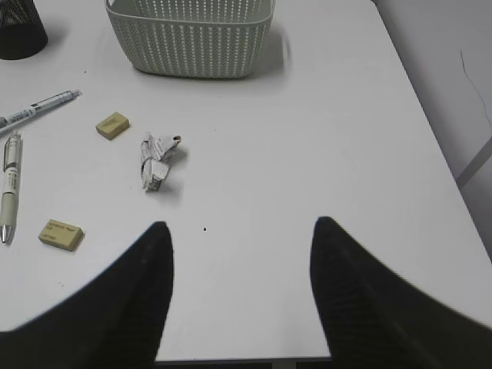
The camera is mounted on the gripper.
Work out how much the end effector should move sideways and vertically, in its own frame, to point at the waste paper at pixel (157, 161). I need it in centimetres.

To center the waste paper at pixel (157, 161) on the tool axis, the gripper moves 8.3 centimetres to the left and 7.9 centimetres down.

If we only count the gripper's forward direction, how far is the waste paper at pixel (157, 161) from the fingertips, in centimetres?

25.7 centimetres more.

